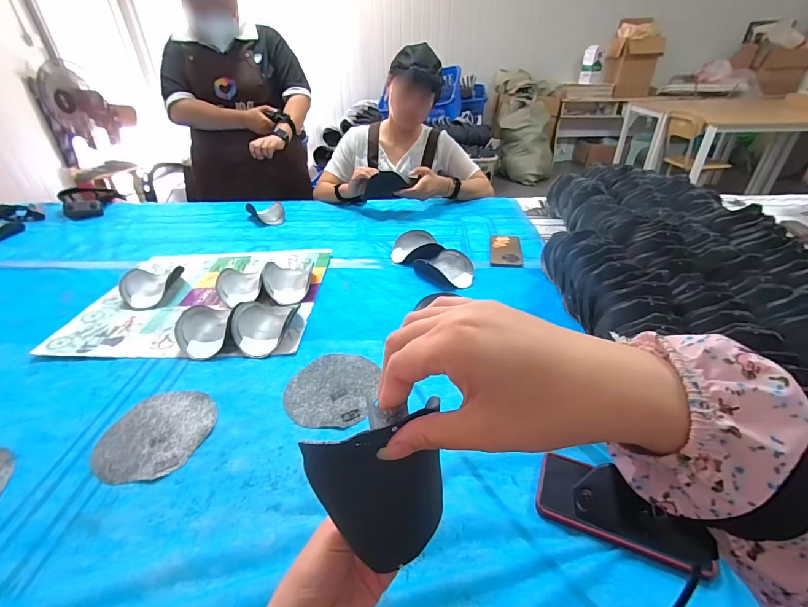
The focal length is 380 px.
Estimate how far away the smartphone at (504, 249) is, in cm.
93.3
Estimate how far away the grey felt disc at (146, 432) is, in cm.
52.3
